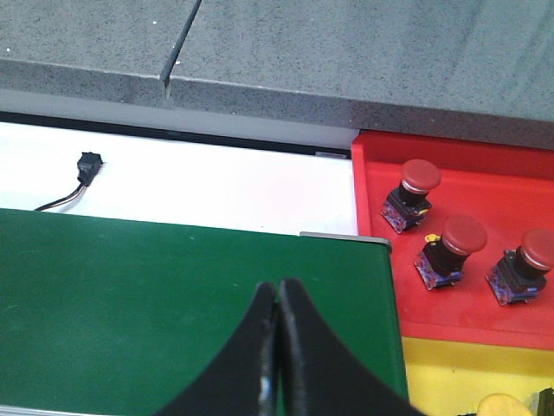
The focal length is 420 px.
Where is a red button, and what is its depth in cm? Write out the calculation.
Position in the image: (464, 234)
Endpoints: (442, 235), (486, 235)
Size in the image = 486 - 442 = 44 px
Real size ≈ 3.6 cm
Depth = focal length · real size / size in the image = 420 · 3.6 / 44 = 34.4 cm
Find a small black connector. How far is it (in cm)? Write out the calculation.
Position in the image: (89, 164)
Endpoints: (80, 182), (94, 153)
Size in the image = √((94 - 80)² + (182 - 153)²) = 32 px
Real size ≈ 3.8 cm
Depth = focal length · real size / size in the image = 420 · 3.8 / 32 = 49.9 cm
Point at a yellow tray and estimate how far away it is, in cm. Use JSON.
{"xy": [451, 374], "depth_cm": 35.9}
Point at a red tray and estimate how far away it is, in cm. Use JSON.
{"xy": [500, 185], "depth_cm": 51.1}
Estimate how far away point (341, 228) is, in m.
0.459
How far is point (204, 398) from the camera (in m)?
0.065
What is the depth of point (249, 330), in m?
0.087
